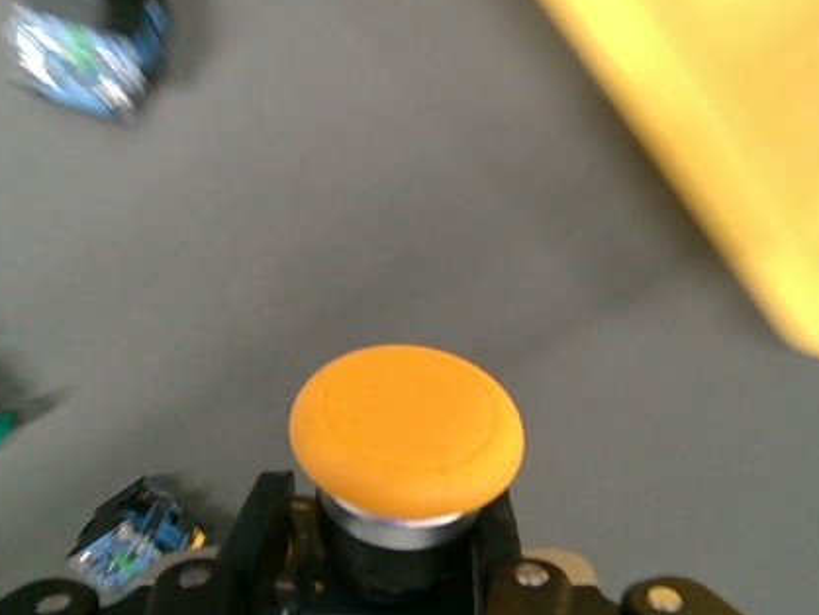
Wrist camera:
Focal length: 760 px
how wide would u say the orange-yellow button near (406, 433) is
Give it in m.
0.037 meters.
What's the distance to the orange-yellow button near (406, 433) from the camera position? Give it in m.
0.120 meters.
